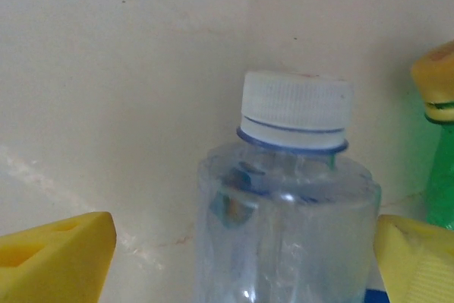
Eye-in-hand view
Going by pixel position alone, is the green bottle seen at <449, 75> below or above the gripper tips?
In the image, the green bottle seen at <449, 75> is above the gripper tips.
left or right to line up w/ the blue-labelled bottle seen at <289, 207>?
Right, that's it.
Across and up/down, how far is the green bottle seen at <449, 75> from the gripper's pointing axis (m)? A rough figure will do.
It's 0.06 m right and 0.04 m up.
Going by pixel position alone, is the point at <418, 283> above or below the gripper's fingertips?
The point at <418, 283> appears below the gripper's fingertips in the camera image.
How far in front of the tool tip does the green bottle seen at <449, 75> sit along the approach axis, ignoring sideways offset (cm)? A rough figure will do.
Roughly 2 cm.
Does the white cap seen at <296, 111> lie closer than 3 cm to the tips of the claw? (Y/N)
N.
